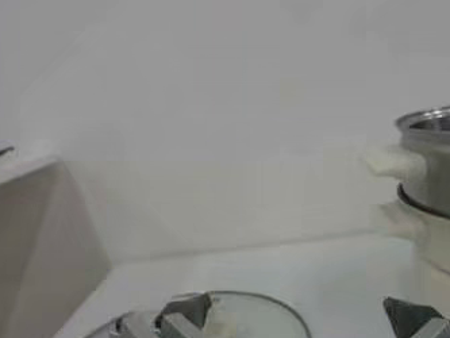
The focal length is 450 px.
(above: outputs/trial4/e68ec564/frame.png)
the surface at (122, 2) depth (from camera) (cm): 73.2
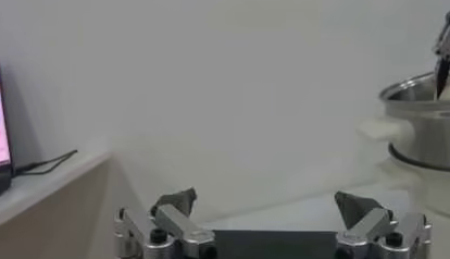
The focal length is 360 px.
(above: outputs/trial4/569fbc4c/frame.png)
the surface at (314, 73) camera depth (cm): 71.4
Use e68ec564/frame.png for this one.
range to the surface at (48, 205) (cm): 82.5
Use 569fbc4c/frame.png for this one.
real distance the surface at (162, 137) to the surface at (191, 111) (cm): 8.7
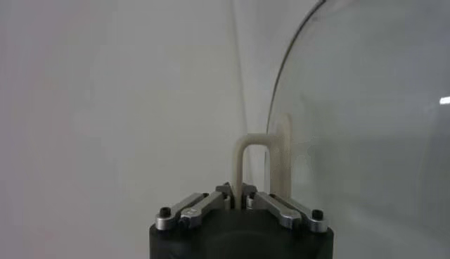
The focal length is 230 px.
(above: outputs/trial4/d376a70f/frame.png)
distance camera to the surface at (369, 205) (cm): 17.0
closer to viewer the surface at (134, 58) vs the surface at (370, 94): surface at (370, 94)
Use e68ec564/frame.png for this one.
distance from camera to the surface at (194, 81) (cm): 73.9
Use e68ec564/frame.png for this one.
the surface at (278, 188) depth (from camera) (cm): 75.5
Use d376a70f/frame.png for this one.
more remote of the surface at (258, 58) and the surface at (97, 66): surface at (97, 66)
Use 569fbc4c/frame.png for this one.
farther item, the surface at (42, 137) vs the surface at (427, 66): surface at (42, 137)
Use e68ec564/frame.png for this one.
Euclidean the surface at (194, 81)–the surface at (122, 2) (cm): 16.2
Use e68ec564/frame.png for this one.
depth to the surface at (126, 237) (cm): 81.6
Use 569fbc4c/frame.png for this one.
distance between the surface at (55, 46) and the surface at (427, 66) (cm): 77.5
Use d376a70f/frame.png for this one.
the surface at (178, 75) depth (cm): 50.1
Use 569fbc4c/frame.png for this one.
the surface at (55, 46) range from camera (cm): 78.0
